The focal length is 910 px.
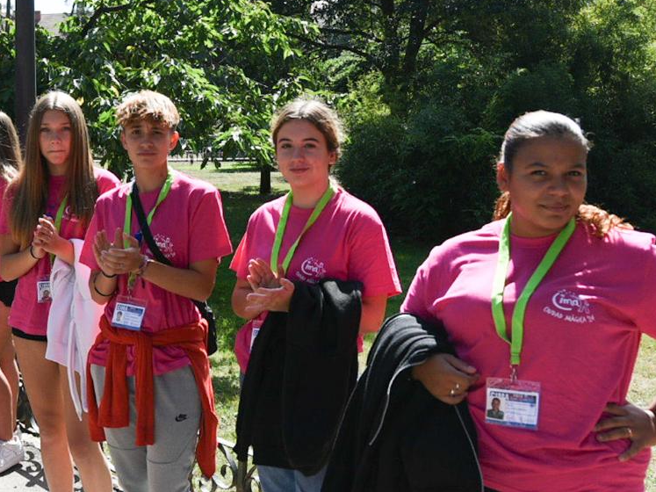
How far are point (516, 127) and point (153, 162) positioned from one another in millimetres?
1387

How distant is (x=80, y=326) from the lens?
3.67 meters

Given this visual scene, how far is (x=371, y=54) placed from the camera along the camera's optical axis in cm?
2273

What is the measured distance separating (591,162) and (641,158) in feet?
5.07

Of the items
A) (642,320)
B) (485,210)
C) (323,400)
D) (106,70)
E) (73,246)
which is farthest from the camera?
(485,210)

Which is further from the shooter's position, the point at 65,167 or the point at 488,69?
the point at 488,69

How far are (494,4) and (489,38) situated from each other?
894mm

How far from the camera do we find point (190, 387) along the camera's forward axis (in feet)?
11.1

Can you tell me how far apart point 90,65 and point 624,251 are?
22.5 ft

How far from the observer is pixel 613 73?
20058mm

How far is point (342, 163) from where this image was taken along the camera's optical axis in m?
18.5

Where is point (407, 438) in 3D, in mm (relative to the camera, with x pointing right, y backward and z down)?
(200, -2450, 502)

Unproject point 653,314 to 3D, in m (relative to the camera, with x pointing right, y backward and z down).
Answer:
(0.76, -2.32, 0.16)

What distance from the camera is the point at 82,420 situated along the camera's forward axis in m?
3.79

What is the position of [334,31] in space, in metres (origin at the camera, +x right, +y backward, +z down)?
(0.13, -23.03, -5.42)

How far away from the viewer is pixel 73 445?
12.6 ft

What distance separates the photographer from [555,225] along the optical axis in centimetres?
244

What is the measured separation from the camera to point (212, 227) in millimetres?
3302

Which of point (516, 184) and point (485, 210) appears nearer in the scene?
point (516, 184)

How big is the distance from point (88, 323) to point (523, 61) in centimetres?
1809

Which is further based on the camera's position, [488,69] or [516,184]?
[488,69]

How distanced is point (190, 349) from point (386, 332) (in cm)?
108

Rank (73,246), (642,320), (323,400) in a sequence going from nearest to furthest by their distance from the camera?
(642,320), (323,400), (73,246)
